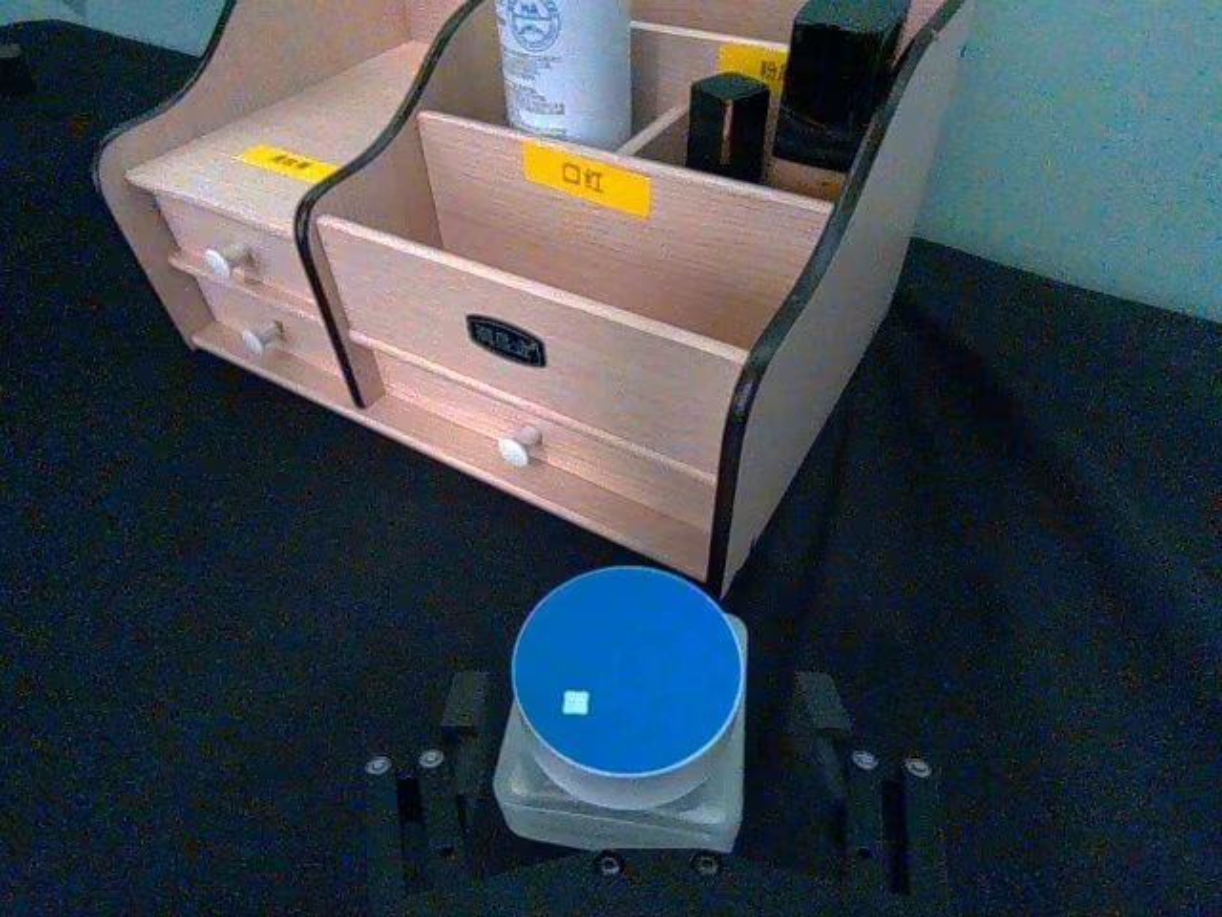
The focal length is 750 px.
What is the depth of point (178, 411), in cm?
32.4
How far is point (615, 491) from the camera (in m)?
0.271
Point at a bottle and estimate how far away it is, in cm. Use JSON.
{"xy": [566, 48], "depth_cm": 23.7}
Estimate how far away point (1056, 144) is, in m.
0.342
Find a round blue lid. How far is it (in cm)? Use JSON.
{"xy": [631, 663], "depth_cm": 17.3}
